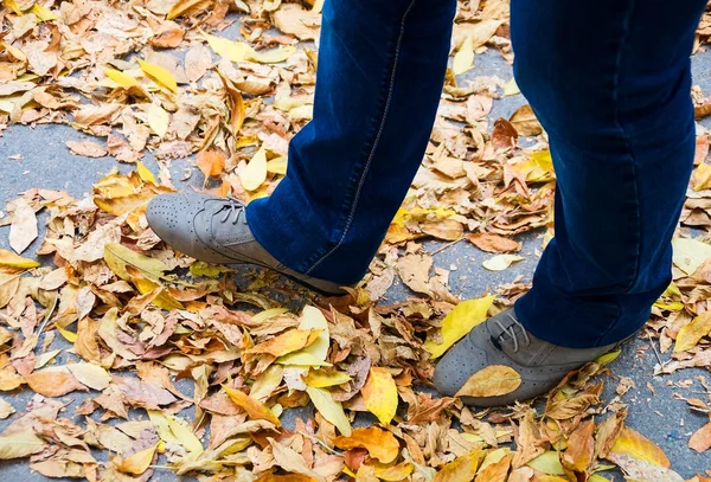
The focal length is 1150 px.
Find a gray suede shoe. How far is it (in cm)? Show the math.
Position in the image: (217, 233)
Edges: (151, 203), (343, 293)
Apparent size = sqrt((343 - 151)^2 + (293 - 203)^2) = 212 px
True size ≈ 27.4 cm
Depth = focal length * true size / apparent size = 1150 * 27.4 / 212 = 148.6 cm
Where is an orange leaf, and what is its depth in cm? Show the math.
Position in the image: (371, 443)
Edges: (335, 437), (398, 448)
Apparent size = sqrt((398 - 335)^2 + (448 - 437)^2) = 64 px
True size ≈ 7.4 cm
Depth = focal length * true size / apparent size = 1150 * 7.4 / 64 = 133.0 cm
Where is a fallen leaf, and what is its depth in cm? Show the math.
Position in the image: (460, 323)
Edges: (430, 352), (493, 296)
Apparent size = sqrt((493 - 430)^2 + (352 - 296)^2) = 84 px
True size ≈ 10.8 cm
Depth = focal length * true size / apparent size = 1150 * 10.8 / 84 = 147.9 cm
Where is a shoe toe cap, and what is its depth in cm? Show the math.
Position in the image: (459, 366)
Edges: (437, 390), (476, 346)
Apparent size = sqrt((476 - 437)^2 + (390 - 346)^2) = 59 px
True size ≈ 7.1 cm
Depth = focal length * true size / apparent size = 1150 * 7.1 / 59 = 138.4 cm
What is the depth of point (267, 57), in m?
1.93
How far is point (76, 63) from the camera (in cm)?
187.6
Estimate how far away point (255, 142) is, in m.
1.75
